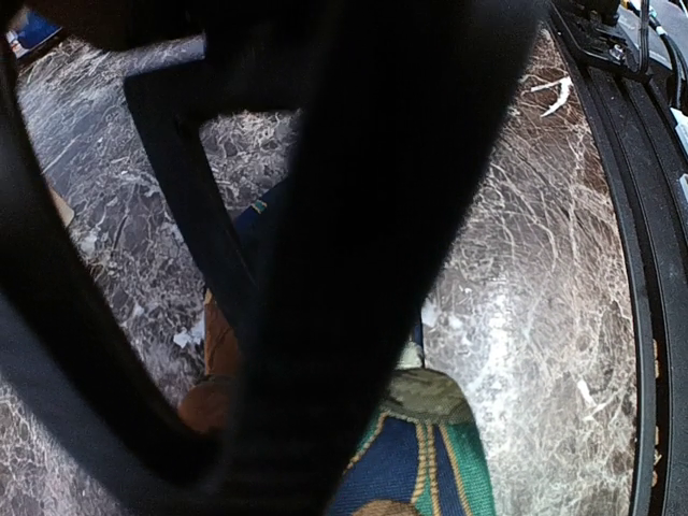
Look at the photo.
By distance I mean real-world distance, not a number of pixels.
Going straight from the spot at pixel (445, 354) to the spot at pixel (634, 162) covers 15.4 cm.
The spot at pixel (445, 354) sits 11.8 cm from the camera.
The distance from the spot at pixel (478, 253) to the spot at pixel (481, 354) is 3.9 cm.
